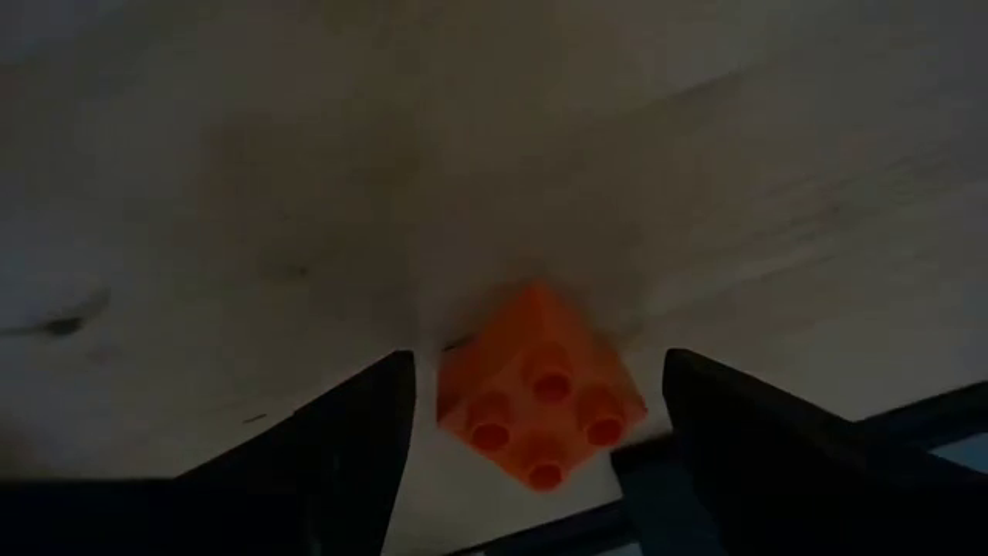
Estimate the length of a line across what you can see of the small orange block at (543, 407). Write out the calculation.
True size ≈ 3.4 cm
Opposite edges: (481, 333), (586, 458)
Apparent size = √((586 - 481)² + (458 - 333)²) = 163 px
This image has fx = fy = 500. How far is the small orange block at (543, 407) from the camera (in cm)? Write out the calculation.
Depth = focal length · true size / apparent size = 500 · 3.4 / 163 = 10.4 cm
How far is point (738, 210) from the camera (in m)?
0.11
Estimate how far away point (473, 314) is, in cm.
11.4
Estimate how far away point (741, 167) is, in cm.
10.3
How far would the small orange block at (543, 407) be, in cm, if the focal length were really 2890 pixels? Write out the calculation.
Depth = focal length · true size / apparent size = 2890 · 3.4 / 163 = 60.3 cm
